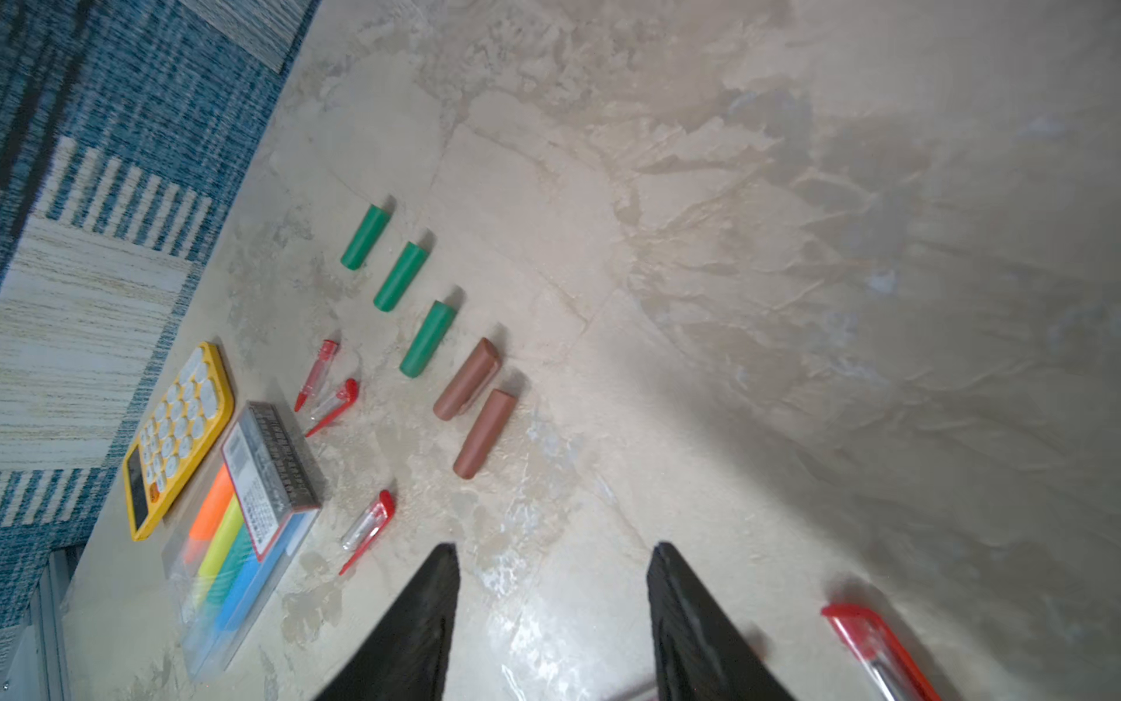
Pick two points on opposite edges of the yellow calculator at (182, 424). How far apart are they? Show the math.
True size ~ 14.8 cm
Endpoints: (126, 507), (223, 367)
Apparent size = sqrt((223 - 126)**2 + (507 - 367)**2) = 170 px
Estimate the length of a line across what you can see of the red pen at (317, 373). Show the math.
True size ~ 4.6 cm
Endpoints: (303, 405), (333, 341)
Apparent size = sqrt((333 - 303)**2 + (405 - 341)**2) = 71 px
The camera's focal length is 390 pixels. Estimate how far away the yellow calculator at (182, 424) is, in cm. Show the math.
Depth = focal length * true size / apparent size = 390 * 14.8 / 170 = 34.0 cm
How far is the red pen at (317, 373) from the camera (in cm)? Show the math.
Depth = focal length * true size / apparent size = 390 * 4.6 / 71 = 25.3 cm
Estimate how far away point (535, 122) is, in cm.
21.0
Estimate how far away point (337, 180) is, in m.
0.296
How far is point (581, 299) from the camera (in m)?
0.178
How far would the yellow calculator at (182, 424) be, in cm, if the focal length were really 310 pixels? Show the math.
Depth = focal length * true size / apparent size = 310 * 14.8 / 170 = 27.0 cm
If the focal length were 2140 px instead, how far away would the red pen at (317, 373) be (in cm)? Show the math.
Depth = focal length * true size / apparent size = 2140 * 4.6 / 71 = 138.6 cm
